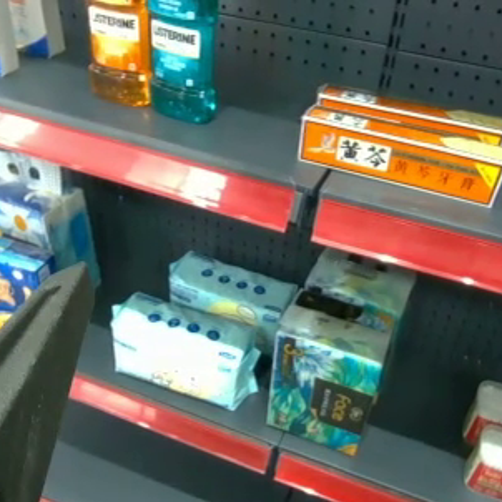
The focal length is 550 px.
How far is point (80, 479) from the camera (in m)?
1.027
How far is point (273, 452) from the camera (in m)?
0.736
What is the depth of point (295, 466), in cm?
72.7
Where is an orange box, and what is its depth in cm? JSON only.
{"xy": [447, 165], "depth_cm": 48.6}
